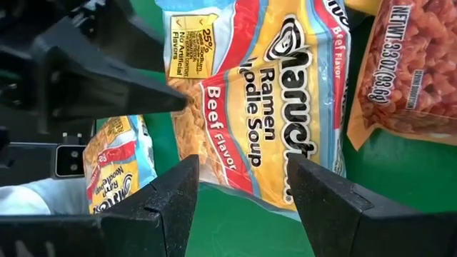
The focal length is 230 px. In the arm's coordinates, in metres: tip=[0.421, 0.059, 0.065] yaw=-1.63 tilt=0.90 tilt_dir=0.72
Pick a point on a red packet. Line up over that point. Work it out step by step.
Red packet: at (413, 71)
Where the gripper would land: (273, 170)
Gap right in the picture: about 0.065 m
Gap up in the picture: about 0.037 m
Picture right, in the arm's axes = (cos(yaw), sin(yaw)) = (cos(-1.63), sin(-1.63)) = (-0.059, -0.998)
Picture up, in the arm's axes = (-sin(yaw), cos(yaw)) = (0.998, -0.059)
Move = gap right * picture right + gap up * picture up = 0.065 * (-0.059, -0.998) + 0.037 * (0.998, -0.059) = (0.033, -0.067) m
Goal = tip + move = (0.421, 0.059) + (0.033, -0.067) = (0.454, -0.008) m
Length of the move = sqrt(0.033^2 + (-0.067)^2) = 0.075 m
Lined up before moving (within 0.02 m)? 0.075 >= 0.02, so no
